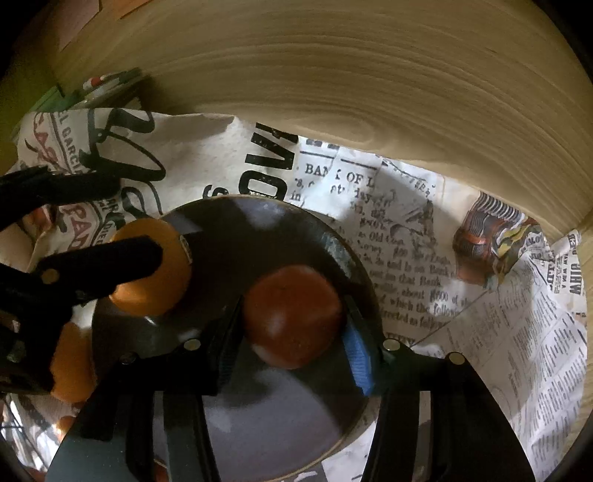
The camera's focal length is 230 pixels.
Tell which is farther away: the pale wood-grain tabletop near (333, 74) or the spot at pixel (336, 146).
Between the pale wood-grain tabletop near (333, 74) and the spot at pixel (336, 146), the object deeper in the scene is the spot at pixel (336, 146).

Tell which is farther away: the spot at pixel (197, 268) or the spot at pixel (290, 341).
Between the spot at pixel (197, 268) and the spot at pixel (290, 341), the object deeper in the scene is the spot at pixel (197, 268).

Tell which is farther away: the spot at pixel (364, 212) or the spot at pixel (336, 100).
Between the spot at pixel (364, 212) and the spot at pixel (336, 100), the object deeper in the scene is the spot at pixel (364, 212).

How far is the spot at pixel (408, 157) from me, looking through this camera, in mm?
In this image, the depth of the spot at pixel (408, 157) is roughly 163 mm.

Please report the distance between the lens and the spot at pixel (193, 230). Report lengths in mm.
From the viewpoint of this photo, the spot at pixel (193, 230) is 164 mm away.

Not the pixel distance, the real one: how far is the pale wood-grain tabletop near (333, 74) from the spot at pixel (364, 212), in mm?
The spot at pixel (364, 212) lies at a distance from the pale wood-grain tabletop near (333, 74) of about 115 mm.

